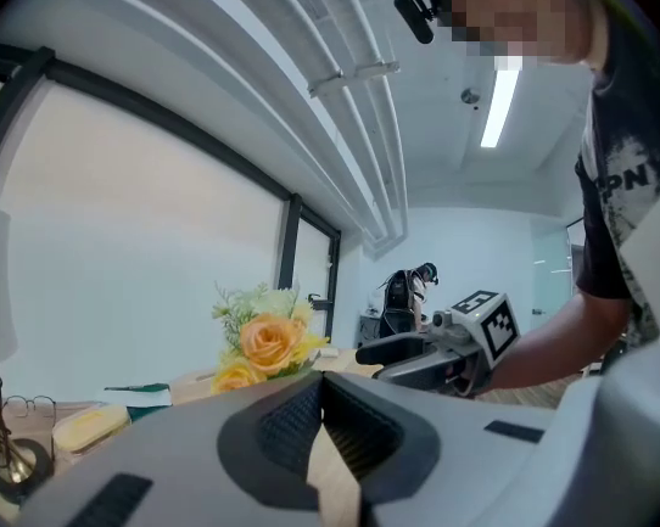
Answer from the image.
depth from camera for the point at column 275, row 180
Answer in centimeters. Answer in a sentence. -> The point at column 275, row 180 is at a depth of 121.3 cm.
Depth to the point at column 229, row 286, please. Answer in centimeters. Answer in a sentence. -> The estimated depth of the point at column 229, row 286 from the camera is 97.1 cm.
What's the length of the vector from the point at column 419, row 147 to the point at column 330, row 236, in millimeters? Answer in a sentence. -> A straight line from the point at column 419, row 147 to the point at column 330, row 236 would be 2091 mm long.
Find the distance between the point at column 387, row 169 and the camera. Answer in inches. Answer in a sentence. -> Measured from the camera, the point at column 387, row 169 is 116.2 in away.
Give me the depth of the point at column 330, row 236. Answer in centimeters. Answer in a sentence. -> Measured from the camera, the point at column 330, row 236 is 204.9 cm away.
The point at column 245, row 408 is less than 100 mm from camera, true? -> Yes.
